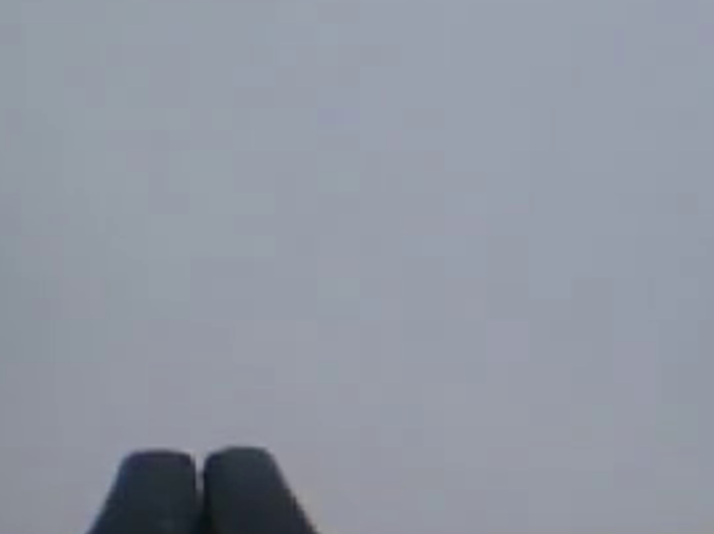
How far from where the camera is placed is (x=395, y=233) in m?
0.65

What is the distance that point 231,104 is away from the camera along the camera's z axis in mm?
622

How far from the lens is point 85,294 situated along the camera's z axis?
0.65 m

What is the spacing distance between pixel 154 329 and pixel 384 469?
0.14 metres

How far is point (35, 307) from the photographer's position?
0.64 m

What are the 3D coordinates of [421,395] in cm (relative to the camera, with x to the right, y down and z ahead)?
(3.2, 6.5, 68.2)

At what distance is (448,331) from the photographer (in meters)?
0.67

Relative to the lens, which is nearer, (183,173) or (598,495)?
(183,173)

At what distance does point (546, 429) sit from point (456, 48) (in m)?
0.20

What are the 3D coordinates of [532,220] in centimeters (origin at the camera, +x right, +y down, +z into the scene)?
(8.5, -2.3, 65.9)

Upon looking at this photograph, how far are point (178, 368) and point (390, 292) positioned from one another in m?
0.11

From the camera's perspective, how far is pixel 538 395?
0.69m

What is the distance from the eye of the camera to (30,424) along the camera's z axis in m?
0.66

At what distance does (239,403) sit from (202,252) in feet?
0.27

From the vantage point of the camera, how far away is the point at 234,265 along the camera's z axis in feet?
2.13

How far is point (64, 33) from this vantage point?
60.0cm

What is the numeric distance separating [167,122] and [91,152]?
40 millimetres

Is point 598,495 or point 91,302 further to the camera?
point 598,495

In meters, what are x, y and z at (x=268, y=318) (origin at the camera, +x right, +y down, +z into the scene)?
(-0.045, 0.026, 0.659)

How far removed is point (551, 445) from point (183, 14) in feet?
0.95
